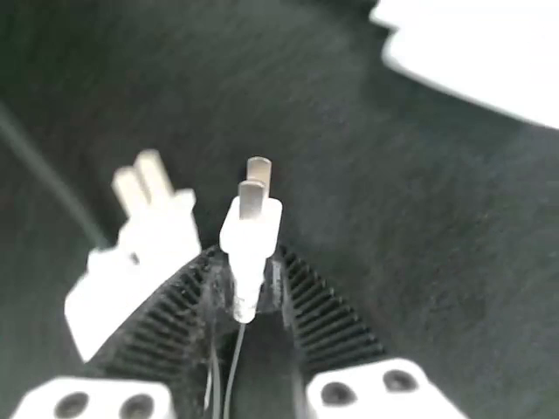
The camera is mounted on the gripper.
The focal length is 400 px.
What's the depth to the spot at [242, 180]? (Unit: mm) 119 mm
Say the depth of the white two-prong plug at pixel [249, 229]. (Unit: mm) 115 mm
I'm trying to figure out if the spot at [515, 271] or the spot at [171, 320] is closer to the camera. Which? The spot at [171, 320]
Quick check: how far is the spot at [90, 241] from the white two-prong plug at pixel [249, 229]? (Unit: mm) 49 mm
How far is the spot at [250, 145] from where the picture was taken? (Unit: mm) 116 mm
